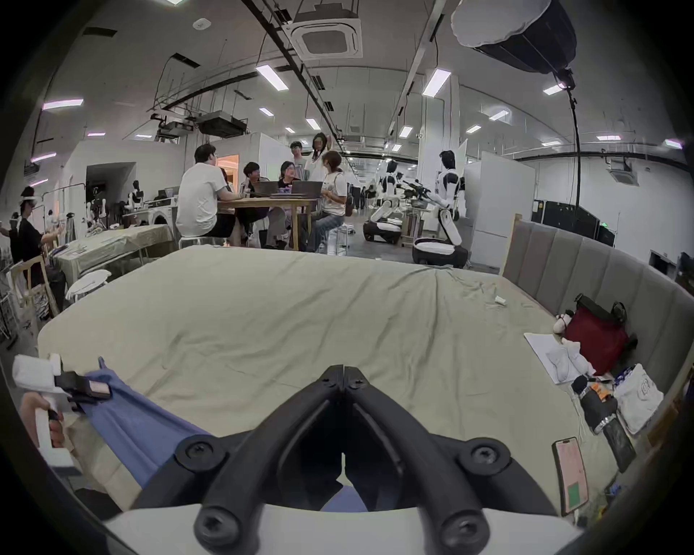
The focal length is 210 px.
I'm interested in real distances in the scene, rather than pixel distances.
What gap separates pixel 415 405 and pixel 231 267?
83.6 cm

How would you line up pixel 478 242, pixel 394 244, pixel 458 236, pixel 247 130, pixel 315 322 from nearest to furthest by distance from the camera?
pixel 315 322, pixel 458 236, pixel 478 242, pixel 394 244, pixel 247 130

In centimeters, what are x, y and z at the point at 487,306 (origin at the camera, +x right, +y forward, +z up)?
(51.0, 63.4, -10.4)

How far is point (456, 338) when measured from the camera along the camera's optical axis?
18.24 inches

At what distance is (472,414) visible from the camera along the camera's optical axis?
10.13 inches

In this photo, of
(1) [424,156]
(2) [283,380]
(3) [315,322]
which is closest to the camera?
(2) [283,380]

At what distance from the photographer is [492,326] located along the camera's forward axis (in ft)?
1.675

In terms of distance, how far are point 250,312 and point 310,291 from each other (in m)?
0.210

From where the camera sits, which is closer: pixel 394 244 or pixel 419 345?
pixel 419 345

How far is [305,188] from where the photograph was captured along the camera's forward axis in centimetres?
190.1

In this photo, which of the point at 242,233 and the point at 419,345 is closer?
the point at 419,345

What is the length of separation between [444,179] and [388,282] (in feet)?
6.547

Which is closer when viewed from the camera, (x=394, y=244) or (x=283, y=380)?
(x=283, y=380)

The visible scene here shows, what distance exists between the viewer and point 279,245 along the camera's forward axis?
2433 mm

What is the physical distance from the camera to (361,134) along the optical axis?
7094 mm

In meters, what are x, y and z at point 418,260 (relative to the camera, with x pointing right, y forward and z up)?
(0.906, 2.494, 0.216)

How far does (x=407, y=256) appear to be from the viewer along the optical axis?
2.981m

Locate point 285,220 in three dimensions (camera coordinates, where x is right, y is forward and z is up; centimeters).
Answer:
(-75.4, 240.1, 70.0)

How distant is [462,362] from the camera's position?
1.248ft

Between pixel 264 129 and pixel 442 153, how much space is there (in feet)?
23.268

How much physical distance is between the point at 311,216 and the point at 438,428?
2.389m

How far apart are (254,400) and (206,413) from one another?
3.37 inches

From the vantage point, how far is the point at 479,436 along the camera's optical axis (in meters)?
0.216
